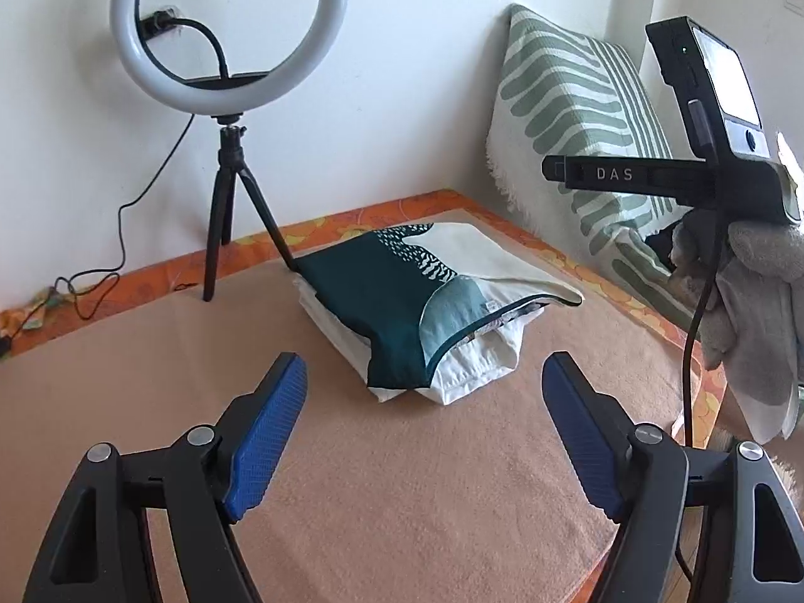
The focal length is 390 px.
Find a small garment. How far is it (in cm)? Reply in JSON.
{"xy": [426, 309], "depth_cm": 34.0}
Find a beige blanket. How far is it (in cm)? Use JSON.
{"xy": [409, 524], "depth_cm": 21.9}
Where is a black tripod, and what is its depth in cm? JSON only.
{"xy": [231, 154], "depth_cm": 39.9}
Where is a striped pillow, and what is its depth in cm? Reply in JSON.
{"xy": [573, 94], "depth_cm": 70.0}
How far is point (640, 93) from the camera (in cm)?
95.2
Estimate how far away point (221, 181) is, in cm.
40.1
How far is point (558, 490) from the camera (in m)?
0.252
